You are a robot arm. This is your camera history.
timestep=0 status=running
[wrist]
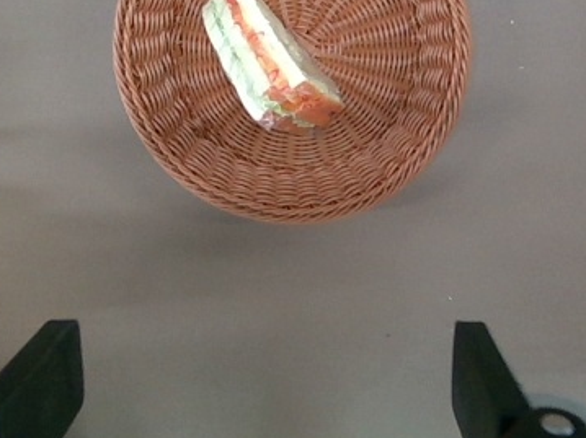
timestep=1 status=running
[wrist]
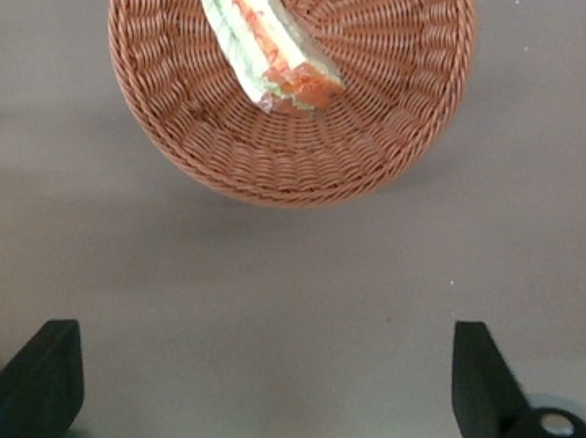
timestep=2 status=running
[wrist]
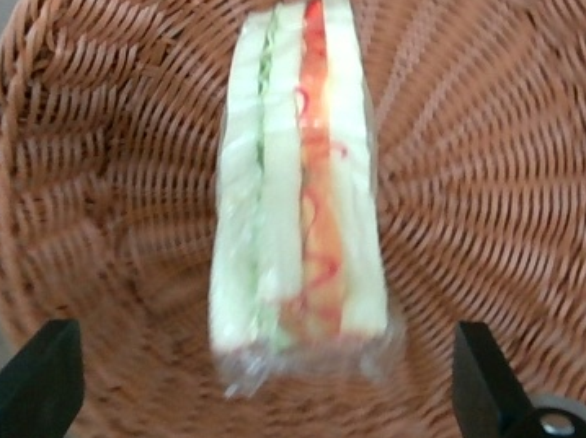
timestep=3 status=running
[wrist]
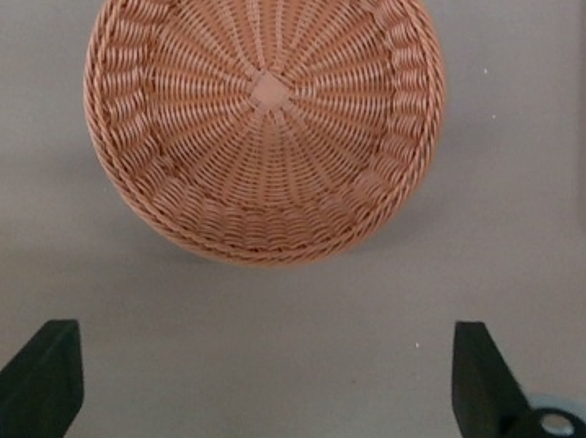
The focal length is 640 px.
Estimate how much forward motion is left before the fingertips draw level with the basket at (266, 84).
Around 0.401 metres to go.
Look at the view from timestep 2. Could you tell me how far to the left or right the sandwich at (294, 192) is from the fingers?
0.005 metres to the right.
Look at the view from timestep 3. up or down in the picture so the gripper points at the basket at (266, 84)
I'd say up.
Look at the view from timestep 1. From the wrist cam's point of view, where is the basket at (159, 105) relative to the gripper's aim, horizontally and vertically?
0.122 metres to the left and 0.010 metres up, roughly.
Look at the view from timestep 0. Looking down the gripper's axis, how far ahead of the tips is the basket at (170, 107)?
Roughly 0.405 metres.
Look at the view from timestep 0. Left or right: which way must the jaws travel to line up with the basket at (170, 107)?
The answer is left.
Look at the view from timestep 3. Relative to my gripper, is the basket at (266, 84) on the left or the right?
Left!
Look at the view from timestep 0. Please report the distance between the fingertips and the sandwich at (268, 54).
0.325 metres.
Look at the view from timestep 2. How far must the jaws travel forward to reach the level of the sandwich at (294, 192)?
The sandwich at (294, 192): 0.037 metres.
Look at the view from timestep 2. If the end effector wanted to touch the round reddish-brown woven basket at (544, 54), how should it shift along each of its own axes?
0.113 metres to the right, 0.065 metres up and 0.129 metres forward to reach the round reddish-brown woven basket at (544, 54).
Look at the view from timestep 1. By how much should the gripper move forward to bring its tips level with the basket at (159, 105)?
Close to 0.382 metres.
